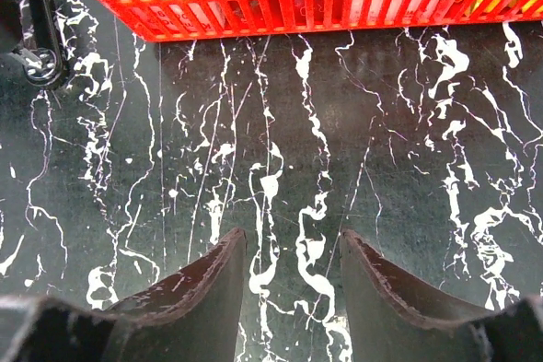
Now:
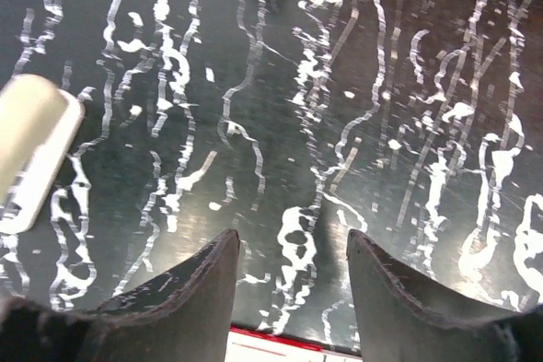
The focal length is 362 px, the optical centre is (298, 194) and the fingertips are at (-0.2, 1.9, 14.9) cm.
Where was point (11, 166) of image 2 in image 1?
out of view
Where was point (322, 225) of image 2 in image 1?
[121, 278]
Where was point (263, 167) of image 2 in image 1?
[65, 239]
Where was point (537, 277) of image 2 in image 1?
[323, 281]
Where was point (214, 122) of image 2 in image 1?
[22, 211]
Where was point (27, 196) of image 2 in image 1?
out of view
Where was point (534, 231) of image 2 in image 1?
[310, 240]
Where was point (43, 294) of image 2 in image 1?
out of view
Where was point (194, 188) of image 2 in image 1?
[9, 271]
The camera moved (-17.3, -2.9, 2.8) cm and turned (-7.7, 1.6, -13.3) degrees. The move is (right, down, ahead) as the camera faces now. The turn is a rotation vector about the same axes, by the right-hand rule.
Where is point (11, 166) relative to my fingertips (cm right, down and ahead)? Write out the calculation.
In image 1: out of view, so can't triangulate
Depth by eye: about 21.8 cm
Right of the camera: about -17.5 cm
Down from the camera: about -1.7 cm
Offset = (right, down, depth) - fingertips = (-17.5, -1.7, 21.8) - (-0.2, 1.9, 14.9) = (-17.3, -3.6, 6.9) cm
Is that point where the fingertips would close? no
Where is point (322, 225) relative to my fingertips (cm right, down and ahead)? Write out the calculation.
In image 1: (121, 278)
Lens distortion: small
With the camera's turn undone = (121, 278) rotated by (7.7, -1.6, 13.3) degrees = (102, 186)
Parallax in x = 102 - 322 = -220 px
Pixels from centre = 102 - 298 = -196 px
Depth = (focal length * move right - pixels from centre * move ahead) / parallax = (362 * (-17.3) - (-196) * 2.8) / (-220) = (-6262.6 - (-548.8)) / (-220) = -5713.8 / (-220) = 26.0 cm
Right of the camera = (x - centre x) * depth / focal length = (322 - 298) * 26.0 / 362 = 1.7 cm
Down from the camera = (y - centre y) * depth / focal length = (225 - 194) * 26.0 / 362 = 2.2 cm
Offset = (right, down, depth) - fingertips = (1.7, 2.2, 26.0) - (-0.2, 1.9, 14.9) = (1.9, 0.3, 11.1) cm
Is that point where the fingertips would close? no
